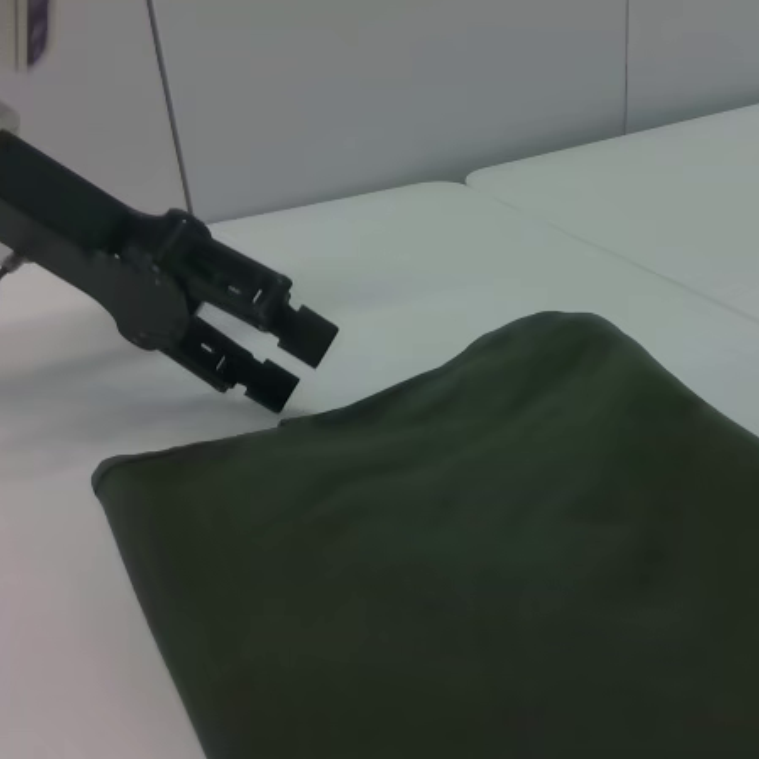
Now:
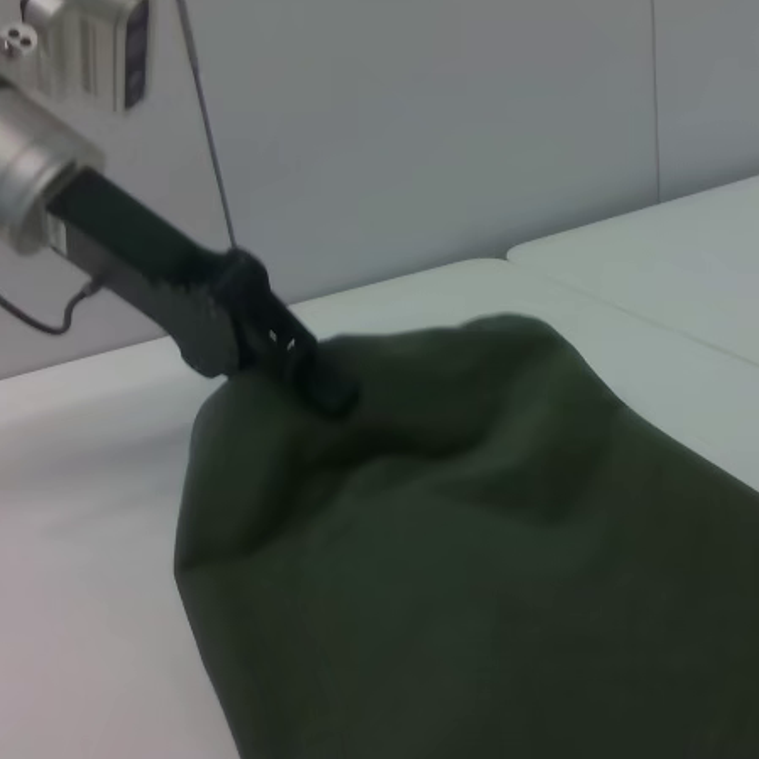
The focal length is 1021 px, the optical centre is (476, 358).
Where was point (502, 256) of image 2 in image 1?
[461, 180]
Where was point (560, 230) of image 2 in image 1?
[522, 159]
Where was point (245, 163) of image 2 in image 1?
[194, 68]
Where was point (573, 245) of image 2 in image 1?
[535, 175]
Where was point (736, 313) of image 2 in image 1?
[697, 250]
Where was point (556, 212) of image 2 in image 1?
[519, 139]
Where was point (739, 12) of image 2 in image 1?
out of view
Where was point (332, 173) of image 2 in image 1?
[286, 84]
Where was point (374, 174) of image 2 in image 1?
[331, 89]
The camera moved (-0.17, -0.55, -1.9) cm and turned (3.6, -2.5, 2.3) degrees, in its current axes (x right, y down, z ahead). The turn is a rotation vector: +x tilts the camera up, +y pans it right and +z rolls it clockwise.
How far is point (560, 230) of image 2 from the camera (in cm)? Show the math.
In image 1: (522, 159)
Lens distortion: small
With the camera's turn undone = (522, 159) rotated by (-3.6, 2.5, -2.3) degrees = (559, 222)
Disparity in y = 222 - 230 = -8 px, too small to triangulate
Depth by eye ~ 88.2 cm
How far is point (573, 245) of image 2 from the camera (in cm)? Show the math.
In image 1: (535, 175)
Lens distortion: small
With the camera's turn undone = (535, 175) rotated by (-3.6, 2.5, -2.3) degrees = (573, 237)
Disparity in y = 237 - 245 = -8 px, too small to triangulate
Depth by eye ~ 82.4 cm
